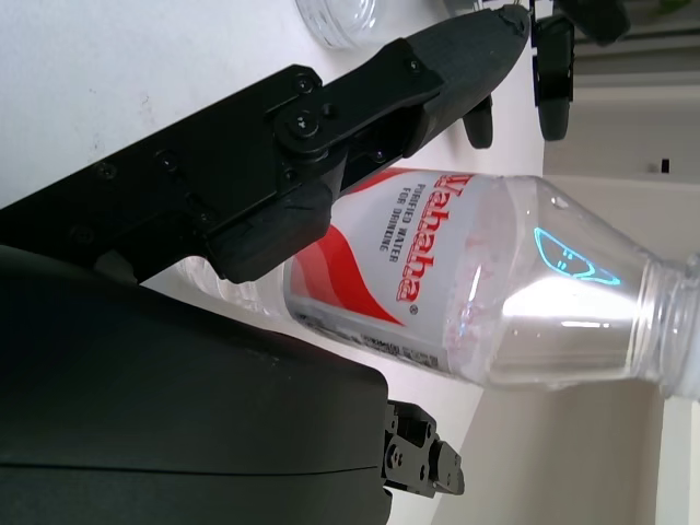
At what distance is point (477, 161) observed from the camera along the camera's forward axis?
430 mm

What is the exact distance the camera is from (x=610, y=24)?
0.655ft

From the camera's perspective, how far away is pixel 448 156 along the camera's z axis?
0.365 metres

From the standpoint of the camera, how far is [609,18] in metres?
0.198

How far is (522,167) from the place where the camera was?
602 mm
